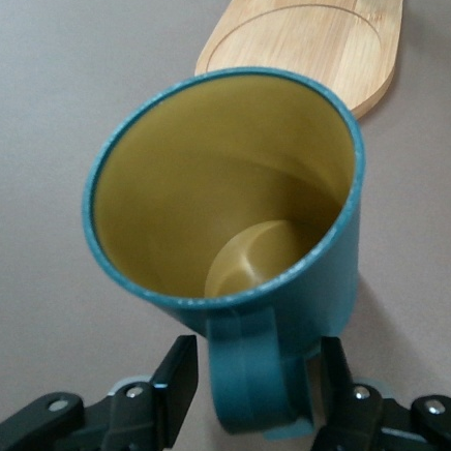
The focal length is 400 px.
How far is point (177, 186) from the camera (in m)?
0.140
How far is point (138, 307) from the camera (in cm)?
20.5
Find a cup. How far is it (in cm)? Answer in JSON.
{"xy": [220, 210], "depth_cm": 16.2}
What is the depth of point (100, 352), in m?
0.195
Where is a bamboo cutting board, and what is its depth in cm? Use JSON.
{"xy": [324, 24], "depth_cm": 28.6}
